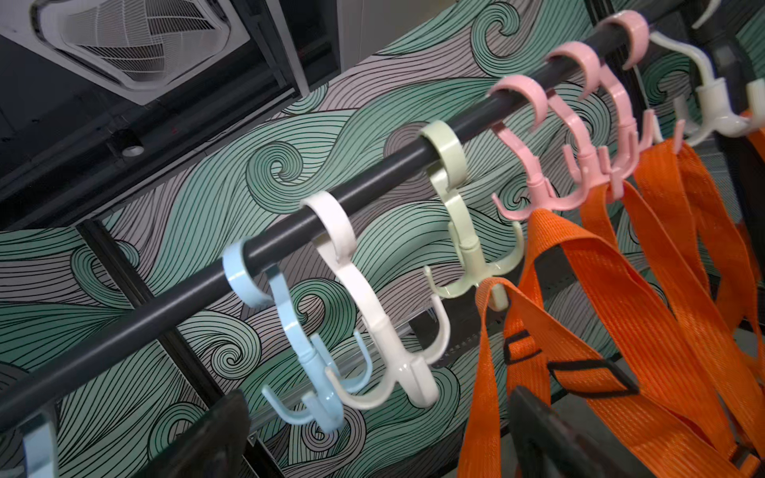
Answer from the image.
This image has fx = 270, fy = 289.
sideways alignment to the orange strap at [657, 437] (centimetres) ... right 19
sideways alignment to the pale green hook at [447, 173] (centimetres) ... right 4
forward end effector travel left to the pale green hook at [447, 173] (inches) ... 4
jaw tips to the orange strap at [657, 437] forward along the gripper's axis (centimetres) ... 4
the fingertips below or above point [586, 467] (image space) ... above
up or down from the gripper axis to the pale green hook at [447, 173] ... up
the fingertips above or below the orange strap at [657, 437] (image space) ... above
